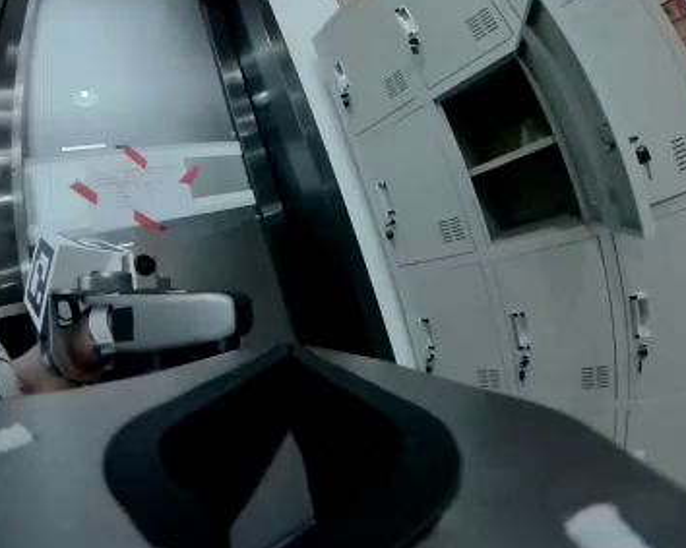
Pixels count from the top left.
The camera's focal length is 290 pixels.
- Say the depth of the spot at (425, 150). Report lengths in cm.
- Somewhere near 76.3 cm.
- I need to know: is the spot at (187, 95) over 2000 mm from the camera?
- nope
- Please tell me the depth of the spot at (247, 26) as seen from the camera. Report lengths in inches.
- Close to 31.6 in.
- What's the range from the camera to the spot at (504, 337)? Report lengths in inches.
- 30.8 in from the camera.
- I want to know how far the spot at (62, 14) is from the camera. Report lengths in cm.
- Depth: 47.4 cm.
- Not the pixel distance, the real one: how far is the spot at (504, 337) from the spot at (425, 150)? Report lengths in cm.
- About 56.1 cm apart.
